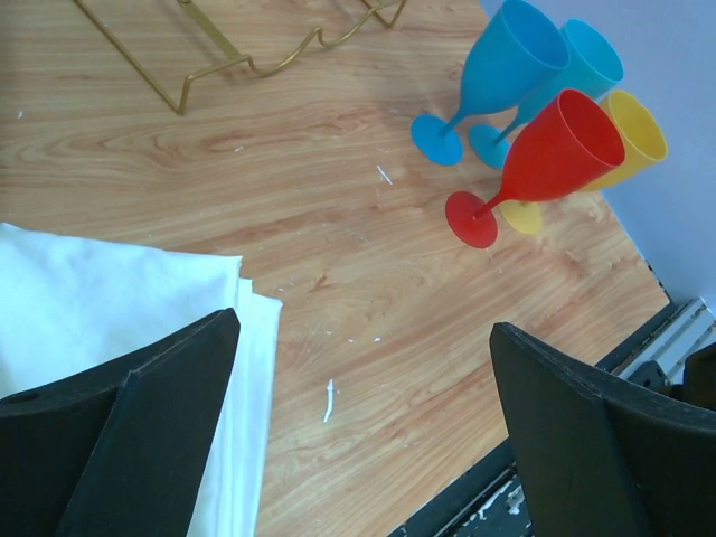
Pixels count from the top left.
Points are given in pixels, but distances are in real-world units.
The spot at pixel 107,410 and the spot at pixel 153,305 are ten inches apart.
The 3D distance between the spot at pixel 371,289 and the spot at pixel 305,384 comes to four inches.
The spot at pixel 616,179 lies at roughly seventeen inches from the camera.
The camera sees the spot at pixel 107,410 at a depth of three inches.
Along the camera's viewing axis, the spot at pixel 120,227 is thirteen inches out.
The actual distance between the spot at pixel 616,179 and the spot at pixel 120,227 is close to eighteen inches.
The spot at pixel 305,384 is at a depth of fourteen inches.
